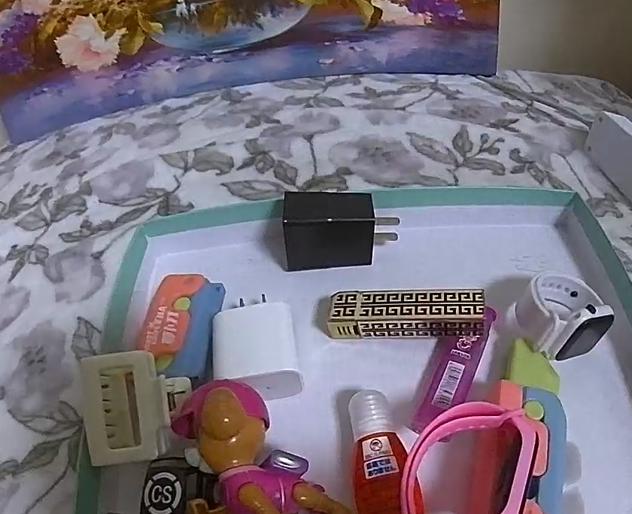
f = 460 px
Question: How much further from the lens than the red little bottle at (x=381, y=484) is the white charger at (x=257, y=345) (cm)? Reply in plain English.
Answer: Roughly 4.6cm.

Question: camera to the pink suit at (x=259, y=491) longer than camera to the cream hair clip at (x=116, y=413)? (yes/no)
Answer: no

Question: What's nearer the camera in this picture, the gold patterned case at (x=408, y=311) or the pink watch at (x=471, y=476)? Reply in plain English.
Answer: That would be the pink watch.

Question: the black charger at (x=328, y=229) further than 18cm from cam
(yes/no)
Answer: yes

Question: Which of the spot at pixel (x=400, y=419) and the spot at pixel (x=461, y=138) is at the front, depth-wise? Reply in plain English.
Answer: The spot at pixel (x=400, y=419) is in front.

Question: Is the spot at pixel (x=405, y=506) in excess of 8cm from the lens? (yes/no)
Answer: yes

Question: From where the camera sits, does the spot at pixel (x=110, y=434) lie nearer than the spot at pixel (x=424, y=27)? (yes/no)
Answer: yes

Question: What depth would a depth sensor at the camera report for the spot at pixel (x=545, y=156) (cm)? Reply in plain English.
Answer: It's 35.7cm away.

